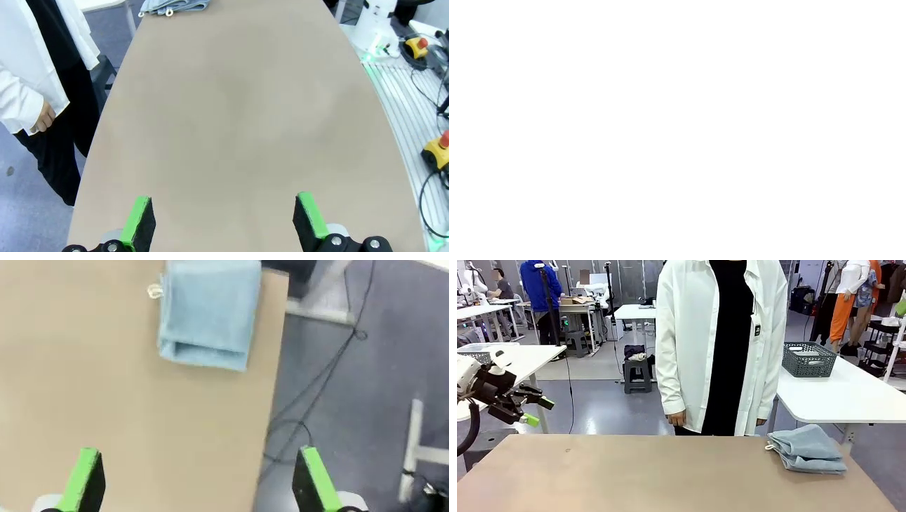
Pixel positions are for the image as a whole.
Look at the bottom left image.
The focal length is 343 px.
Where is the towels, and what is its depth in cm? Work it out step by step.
Position in the image: (210, 310)
Endpoints: (160, 301), (255, 313)
Size in the image = √((255 - 160)² + (313 - 301)²) = 96 px
Real size ≈ 18.0 cm
Depth = focal length × real size / size in the image = 343 × 18.0 / 96 = 64.3 cm
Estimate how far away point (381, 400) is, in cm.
145.2
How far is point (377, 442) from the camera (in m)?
1.426
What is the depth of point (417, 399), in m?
1.416
